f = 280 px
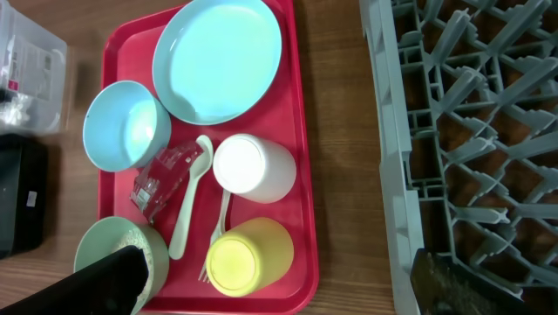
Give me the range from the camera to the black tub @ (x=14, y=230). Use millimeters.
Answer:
395 mm
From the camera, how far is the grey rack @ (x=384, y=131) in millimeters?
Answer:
275 mm
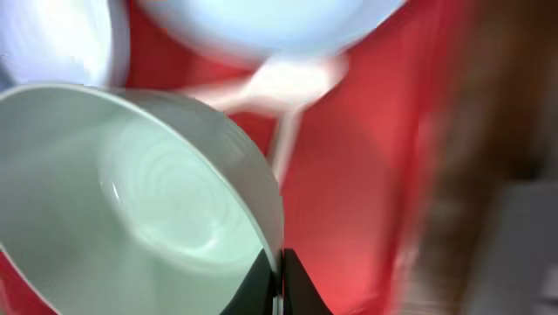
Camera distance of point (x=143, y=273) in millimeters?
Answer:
135 mm
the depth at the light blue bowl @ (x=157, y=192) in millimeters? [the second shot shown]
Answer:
131 mm
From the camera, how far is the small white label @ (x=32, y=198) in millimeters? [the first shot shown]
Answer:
418 mm
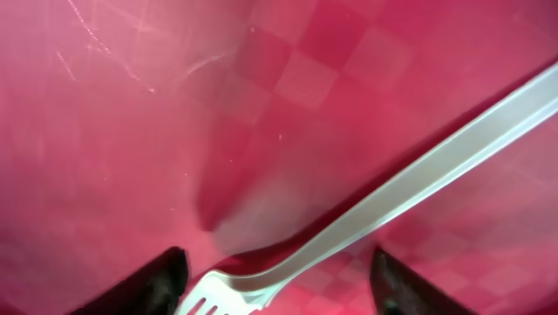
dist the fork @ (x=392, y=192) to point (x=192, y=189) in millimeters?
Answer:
62 mm
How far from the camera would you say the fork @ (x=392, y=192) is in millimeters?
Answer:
80 mm
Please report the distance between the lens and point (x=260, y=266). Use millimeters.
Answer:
106 mm
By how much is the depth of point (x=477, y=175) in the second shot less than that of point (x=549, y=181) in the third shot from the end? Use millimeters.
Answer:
33 mm
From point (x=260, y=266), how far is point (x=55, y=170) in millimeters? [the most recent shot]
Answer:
83 mm
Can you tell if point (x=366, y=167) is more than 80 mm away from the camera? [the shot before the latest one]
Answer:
yes
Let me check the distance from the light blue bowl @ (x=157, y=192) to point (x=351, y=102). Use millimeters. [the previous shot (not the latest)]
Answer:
132 mm
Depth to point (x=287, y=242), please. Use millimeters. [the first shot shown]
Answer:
309 mm
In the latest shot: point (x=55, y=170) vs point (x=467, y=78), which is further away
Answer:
point (x=55, y=170)
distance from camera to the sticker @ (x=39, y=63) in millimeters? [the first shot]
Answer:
421 mm
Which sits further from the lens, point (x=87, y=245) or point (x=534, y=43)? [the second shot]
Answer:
point (x=534, y=43)
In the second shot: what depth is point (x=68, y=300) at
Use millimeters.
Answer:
119 mm
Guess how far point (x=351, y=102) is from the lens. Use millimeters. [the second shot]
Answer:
190 mm
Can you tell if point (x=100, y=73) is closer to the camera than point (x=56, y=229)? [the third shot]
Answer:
yes
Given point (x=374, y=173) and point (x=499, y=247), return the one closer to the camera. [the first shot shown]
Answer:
point (x=499, y=247)
